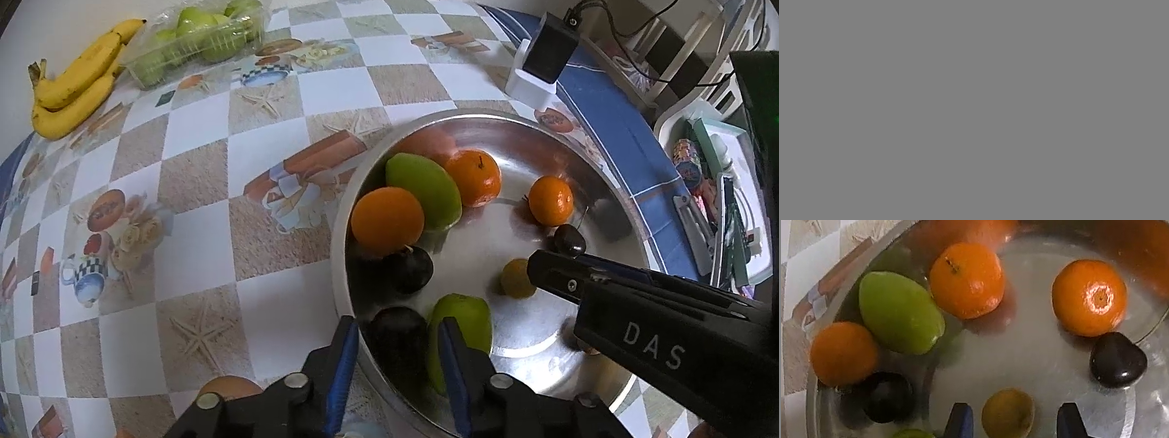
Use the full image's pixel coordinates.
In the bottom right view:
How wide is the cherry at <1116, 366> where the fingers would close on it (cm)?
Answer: The cherry at <1116, 366>: about 2.7 cm.
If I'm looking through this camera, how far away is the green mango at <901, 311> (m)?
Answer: I'd say 0.160 m.
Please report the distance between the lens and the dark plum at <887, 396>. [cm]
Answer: The camera is 16.5 cm from the dark plum at <887, 396>.
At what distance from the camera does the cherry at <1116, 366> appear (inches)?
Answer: I'd say 5.7 in.
